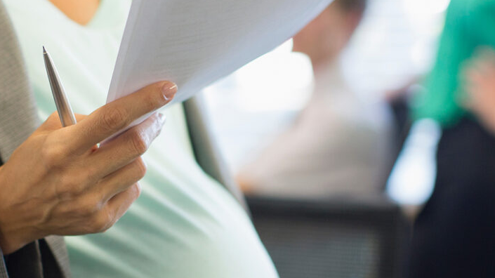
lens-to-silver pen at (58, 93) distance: 94.7 centimeters
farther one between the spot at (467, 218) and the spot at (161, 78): the spot at (467, 218)
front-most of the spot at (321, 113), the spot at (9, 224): the spot at (9, 224)
